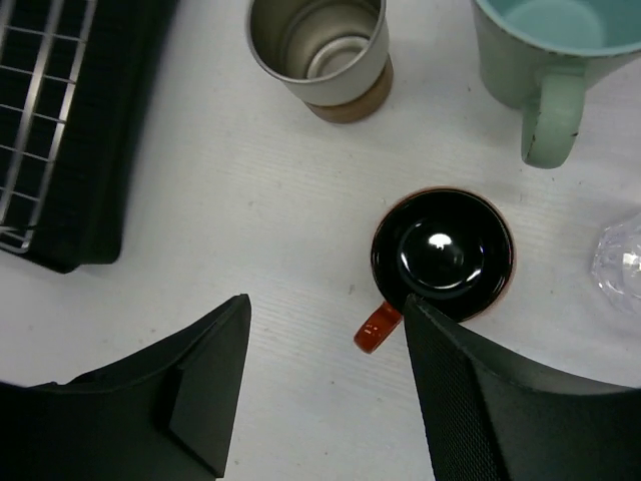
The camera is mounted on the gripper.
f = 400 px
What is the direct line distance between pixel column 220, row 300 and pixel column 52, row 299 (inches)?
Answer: 6.8
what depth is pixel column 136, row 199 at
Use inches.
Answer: 12.9
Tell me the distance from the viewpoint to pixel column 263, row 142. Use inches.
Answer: 11.8
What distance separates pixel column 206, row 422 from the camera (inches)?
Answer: 3.8
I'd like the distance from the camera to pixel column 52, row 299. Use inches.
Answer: 13.8
